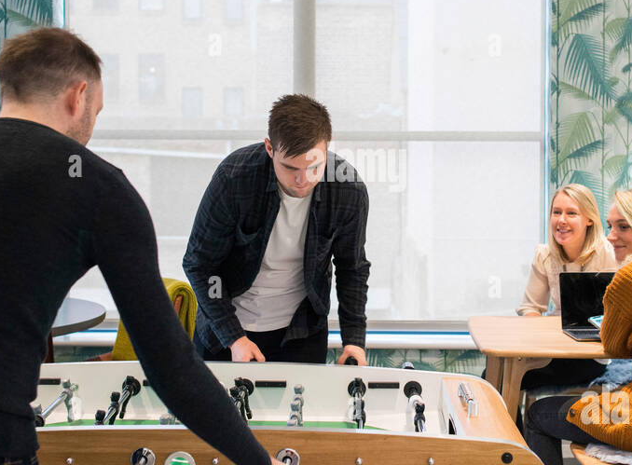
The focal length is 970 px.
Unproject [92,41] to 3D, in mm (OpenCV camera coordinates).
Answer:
(-1156, -992, 5054)

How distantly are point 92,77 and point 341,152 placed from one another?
3.46 meters

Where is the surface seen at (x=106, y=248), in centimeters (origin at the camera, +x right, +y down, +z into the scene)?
(-32, 2, 150)

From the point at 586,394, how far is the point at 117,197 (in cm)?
213

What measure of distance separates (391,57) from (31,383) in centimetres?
375

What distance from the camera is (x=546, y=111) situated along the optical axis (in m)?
4.95

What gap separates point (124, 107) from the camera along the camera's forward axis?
5.06 metres

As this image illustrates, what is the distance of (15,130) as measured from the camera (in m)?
1.49

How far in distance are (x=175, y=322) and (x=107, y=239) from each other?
0.57 ft

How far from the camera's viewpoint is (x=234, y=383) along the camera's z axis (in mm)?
2369

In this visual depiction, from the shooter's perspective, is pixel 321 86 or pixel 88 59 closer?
pixel 88 59

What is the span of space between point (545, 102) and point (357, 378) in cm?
297

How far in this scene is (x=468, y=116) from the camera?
196 inches

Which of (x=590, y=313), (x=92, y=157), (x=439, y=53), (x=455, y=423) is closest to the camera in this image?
(x=92, y=157)

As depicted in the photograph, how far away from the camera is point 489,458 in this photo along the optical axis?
71.7 inches

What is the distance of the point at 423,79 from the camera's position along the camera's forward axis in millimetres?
4980

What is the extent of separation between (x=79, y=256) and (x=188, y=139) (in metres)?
3.59

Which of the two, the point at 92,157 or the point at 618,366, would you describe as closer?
the point at 92,157

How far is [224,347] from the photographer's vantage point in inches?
113

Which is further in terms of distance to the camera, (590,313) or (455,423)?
(590,313)

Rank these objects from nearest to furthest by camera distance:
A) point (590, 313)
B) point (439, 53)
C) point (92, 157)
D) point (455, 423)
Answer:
point (92, 157), point (455, 423), point (590, 313), point (439, 53)

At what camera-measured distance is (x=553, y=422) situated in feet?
10.4

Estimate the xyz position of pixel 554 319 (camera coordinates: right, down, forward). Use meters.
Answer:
(0.93, 0.34, 3.73)
